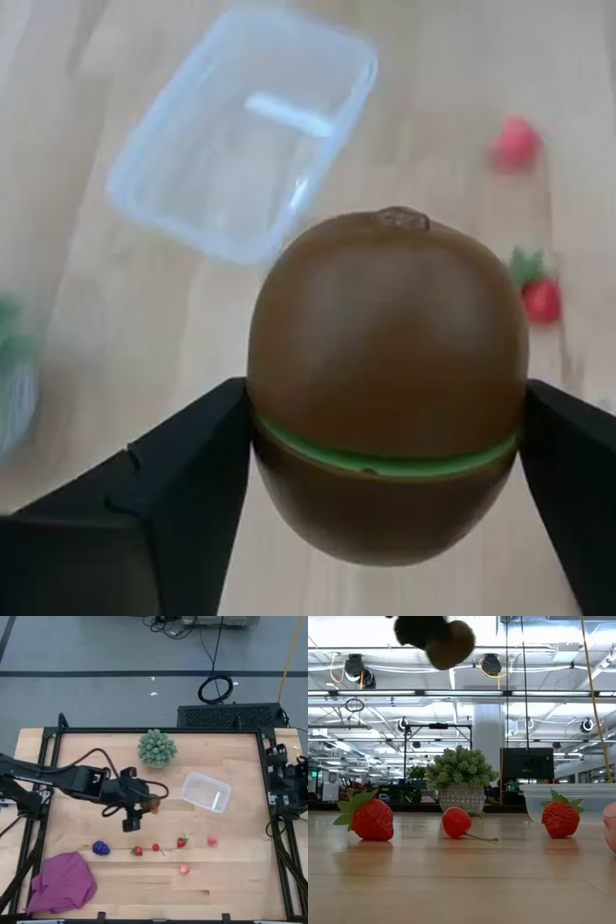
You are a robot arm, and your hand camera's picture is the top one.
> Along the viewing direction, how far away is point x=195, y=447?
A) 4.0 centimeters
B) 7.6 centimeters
B)
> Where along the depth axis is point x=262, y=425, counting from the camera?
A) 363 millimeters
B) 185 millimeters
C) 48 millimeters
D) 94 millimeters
D)
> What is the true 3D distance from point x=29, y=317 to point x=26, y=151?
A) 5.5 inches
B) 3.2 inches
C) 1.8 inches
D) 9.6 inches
A)
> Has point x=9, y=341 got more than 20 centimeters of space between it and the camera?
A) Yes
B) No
A)
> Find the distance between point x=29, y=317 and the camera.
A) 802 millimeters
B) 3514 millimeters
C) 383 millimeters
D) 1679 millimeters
C)
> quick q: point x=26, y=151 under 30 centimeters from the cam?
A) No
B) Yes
A)
